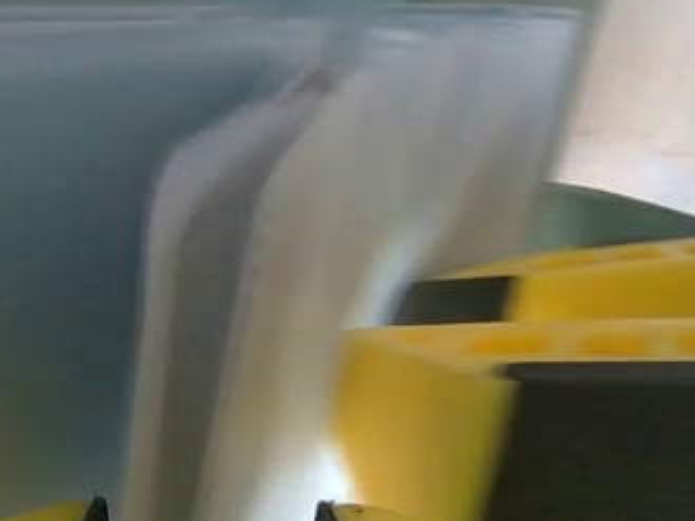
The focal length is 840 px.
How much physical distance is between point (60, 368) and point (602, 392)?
0.200ft

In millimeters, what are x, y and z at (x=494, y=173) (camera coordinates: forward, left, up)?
(162, -27, 16)

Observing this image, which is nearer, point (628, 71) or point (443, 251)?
point (443, 251)

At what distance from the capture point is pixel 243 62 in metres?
0.104

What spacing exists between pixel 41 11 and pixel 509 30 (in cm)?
9.2

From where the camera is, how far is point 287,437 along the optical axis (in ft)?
0.429

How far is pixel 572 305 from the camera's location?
0.146 m

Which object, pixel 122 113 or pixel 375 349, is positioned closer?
pixel 122 113

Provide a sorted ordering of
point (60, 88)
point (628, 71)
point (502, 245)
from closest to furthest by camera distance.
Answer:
1. point (60, 88)
2. point (502, 245)
3. point (628, 71)

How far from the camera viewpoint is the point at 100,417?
104mm

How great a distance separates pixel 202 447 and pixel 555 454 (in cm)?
4.6

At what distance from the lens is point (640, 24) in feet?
0.634

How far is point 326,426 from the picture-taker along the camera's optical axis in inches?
5.49

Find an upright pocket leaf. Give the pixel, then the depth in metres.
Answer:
(200, 358), 0.105 metres

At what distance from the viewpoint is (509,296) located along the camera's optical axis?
5.85 inches

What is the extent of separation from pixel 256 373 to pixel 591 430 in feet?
0.147

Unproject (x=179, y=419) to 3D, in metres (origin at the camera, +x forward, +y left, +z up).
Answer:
(0.107, 0.022, -0.021)

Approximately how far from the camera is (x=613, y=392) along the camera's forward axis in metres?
0.090
